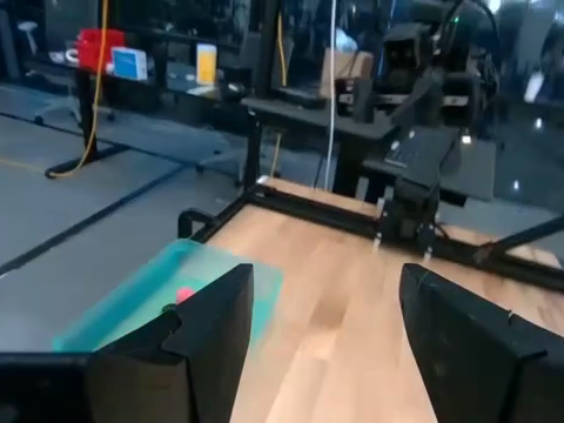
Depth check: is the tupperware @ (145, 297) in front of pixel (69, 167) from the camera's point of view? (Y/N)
Y
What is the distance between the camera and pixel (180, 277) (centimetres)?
62.7
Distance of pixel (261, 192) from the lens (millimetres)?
955
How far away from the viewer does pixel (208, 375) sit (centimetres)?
6.9
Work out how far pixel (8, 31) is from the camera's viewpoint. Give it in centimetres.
430.1
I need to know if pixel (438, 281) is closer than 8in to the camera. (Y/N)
Y
